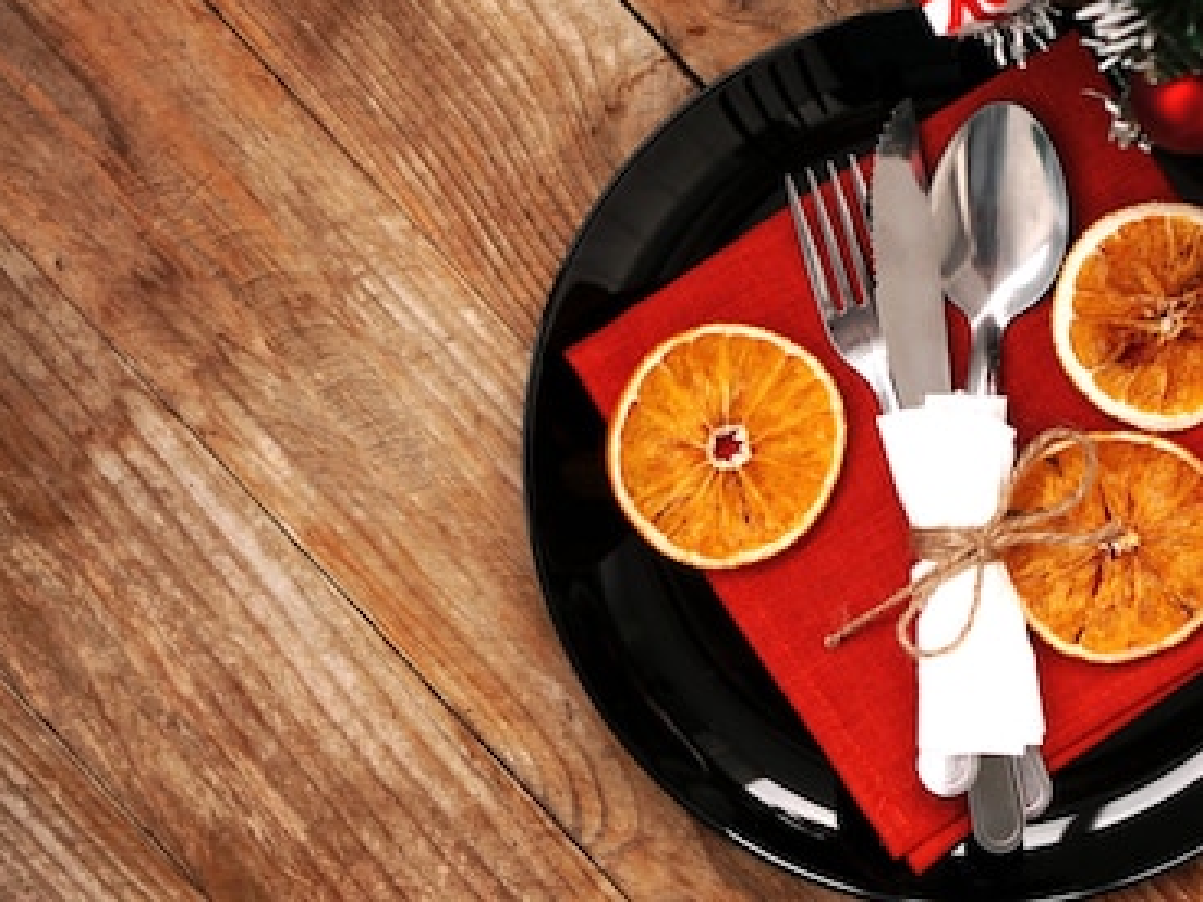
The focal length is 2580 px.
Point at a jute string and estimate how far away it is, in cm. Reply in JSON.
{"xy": [982, 550], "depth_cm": 74.1}
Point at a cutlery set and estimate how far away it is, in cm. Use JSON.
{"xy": [936, 423], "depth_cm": 74.2}
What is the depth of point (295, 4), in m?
0.809
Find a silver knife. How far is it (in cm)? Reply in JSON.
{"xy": [910, 387], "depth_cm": 75.7}
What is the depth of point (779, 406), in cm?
75.6
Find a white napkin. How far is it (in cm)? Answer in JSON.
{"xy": [998, 638], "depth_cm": 74.3}
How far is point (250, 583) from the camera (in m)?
0.812
